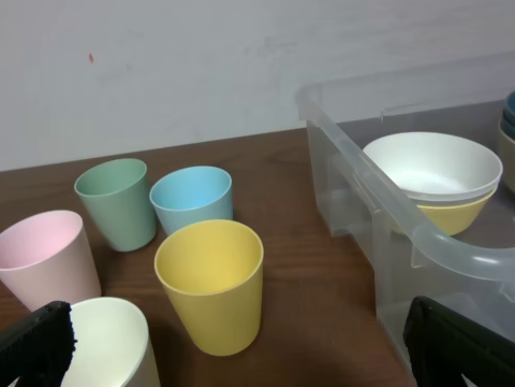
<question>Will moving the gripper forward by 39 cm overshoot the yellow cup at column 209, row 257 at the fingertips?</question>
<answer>Yes.</answer>
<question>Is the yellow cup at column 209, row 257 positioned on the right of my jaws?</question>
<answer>No.</answer>
